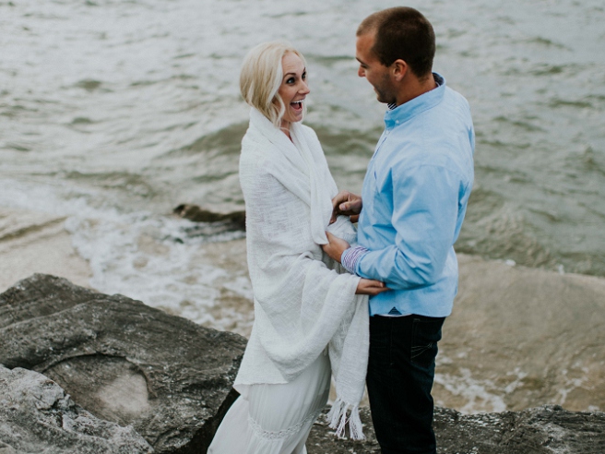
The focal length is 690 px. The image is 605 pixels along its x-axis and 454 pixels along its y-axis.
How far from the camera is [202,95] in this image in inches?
449

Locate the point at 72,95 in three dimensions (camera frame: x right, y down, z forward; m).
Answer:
(-3.74, -2.14, 11.20)

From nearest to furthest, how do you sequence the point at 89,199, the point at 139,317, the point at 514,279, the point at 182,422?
the point at 182,422, the point at 139,317, the point at 514,279, the point at 89,199

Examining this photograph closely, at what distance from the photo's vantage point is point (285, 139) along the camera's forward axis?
2656mm

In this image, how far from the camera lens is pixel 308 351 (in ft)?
8.71

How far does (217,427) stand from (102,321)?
94 centimetres

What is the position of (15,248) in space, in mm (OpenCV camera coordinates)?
(-2722, 205, 6528)

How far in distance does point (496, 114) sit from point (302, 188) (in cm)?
842

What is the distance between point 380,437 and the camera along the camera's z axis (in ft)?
8.88

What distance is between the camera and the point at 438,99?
248 cm

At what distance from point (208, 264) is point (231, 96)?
5.41m

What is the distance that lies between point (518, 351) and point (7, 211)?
5218 mm

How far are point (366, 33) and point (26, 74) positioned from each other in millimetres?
10821

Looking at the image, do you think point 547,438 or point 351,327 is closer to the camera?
point 351,327

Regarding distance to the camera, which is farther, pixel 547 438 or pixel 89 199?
pixel 89 199

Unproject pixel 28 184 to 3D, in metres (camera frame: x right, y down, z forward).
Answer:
(-3.26, -0.51, 8.19)

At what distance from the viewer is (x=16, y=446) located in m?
2.45

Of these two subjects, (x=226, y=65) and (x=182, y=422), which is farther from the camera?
(x=226, y=65)

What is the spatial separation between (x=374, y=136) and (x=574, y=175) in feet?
9.07

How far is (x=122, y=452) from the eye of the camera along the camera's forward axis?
2.55 m

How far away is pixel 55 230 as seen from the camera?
7000 millimetres

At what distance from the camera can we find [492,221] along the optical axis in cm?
780

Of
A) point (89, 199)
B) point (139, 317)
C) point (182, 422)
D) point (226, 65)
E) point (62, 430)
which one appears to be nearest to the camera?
point (62, 430)
